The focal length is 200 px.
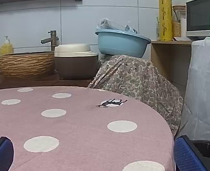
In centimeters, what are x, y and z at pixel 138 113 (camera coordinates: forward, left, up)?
(55.0, -9.3, -7.7)

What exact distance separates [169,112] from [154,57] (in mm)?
559

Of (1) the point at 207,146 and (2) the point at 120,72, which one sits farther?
(2) the point at 120,72

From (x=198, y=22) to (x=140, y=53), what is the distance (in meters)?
0.400

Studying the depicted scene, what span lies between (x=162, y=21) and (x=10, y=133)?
1.233m

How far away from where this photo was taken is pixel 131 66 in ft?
3.526

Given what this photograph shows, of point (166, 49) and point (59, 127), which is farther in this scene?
point (166, 49)

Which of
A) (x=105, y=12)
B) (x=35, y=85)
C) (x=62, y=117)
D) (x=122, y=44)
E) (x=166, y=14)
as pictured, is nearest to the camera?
(x=62, y=117)

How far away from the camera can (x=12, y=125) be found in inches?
17.82

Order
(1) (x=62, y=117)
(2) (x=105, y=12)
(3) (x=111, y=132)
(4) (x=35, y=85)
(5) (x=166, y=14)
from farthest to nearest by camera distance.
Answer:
(2) (x=105, y=12), (5) (x=166, y=14), (4) (x=35, y=85), (1) (x=62, y=117), (3) (x=111, y=132)

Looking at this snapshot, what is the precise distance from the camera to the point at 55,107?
595mm

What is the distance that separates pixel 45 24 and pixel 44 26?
1.7 cm

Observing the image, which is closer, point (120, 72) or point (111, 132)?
point (111, 132)

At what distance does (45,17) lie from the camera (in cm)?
140.2

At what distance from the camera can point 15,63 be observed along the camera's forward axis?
103.2 cm

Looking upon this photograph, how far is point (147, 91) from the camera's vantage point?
1099 mm

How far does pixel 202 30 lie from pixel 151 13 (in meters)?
0.607

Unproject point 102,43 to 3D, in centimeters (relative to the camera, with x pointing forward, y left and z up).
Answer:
(119.0, 1.2, 25.1)

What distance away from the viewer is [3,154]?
97mm

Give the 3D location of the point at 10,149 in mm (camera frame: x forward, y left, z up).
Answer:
(105, 55, -38)

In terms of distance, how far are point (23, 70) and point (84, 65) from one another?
34.9cm

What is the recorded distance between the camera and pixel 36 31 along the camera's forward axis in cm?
141.4

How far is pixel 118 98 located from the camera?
692 mm
